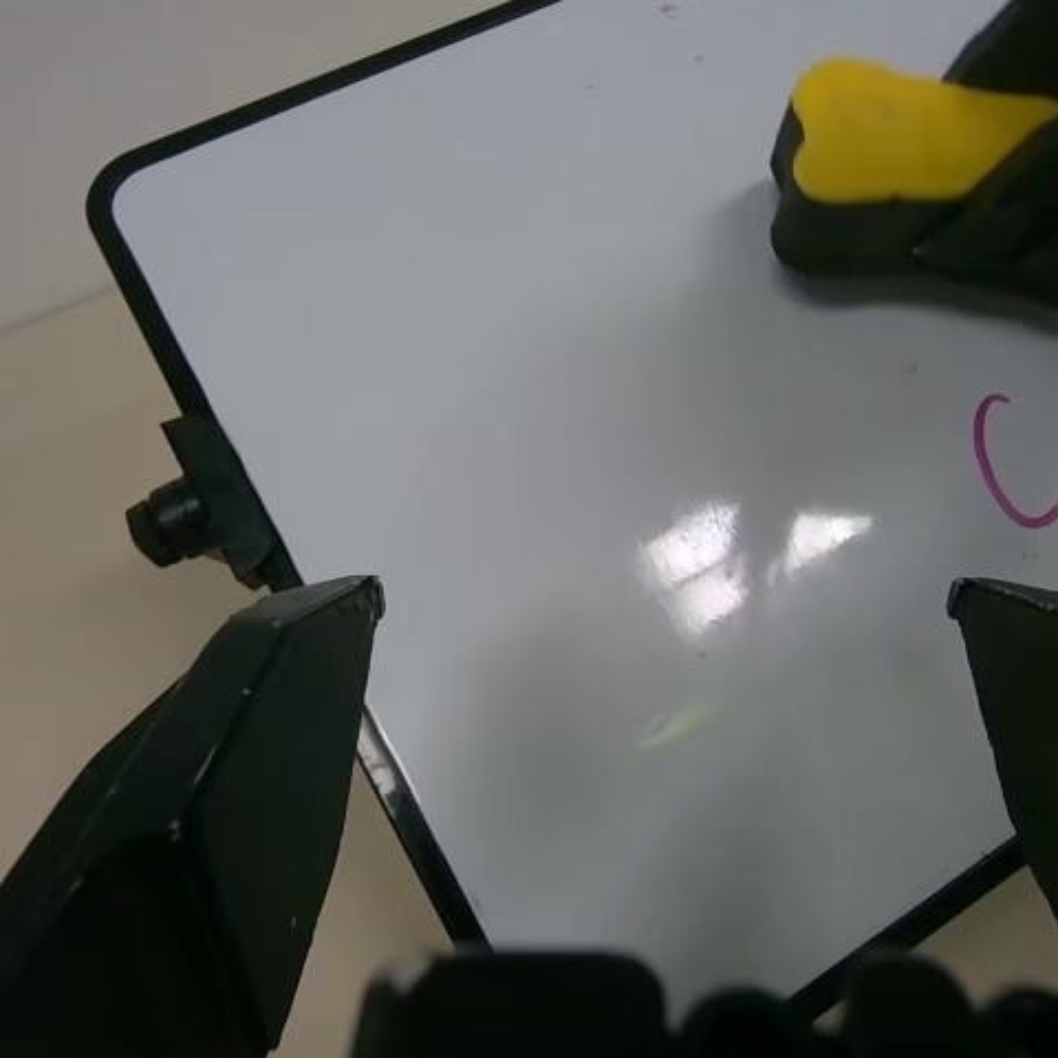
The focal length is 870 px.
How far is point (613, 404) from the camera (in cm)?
16.6
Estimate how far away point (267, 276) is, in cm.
17.0
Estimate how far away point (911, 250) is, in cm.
15.9
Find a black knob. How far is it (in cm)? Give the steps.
Pixel: (179, 521)
Opposite edges: (139, 547), (202, 506)
Span in the image = √((202 − 139)² + (547 − 506)²) = 75 px
Actual span ≈ 1.3 cm
Distance = focal length × actual span / span in the image = 870 × 1.3 / 75 = 15.1 cm
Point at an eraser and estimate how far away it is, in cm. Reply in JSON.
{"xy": [895, 144], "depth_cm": 15.0}
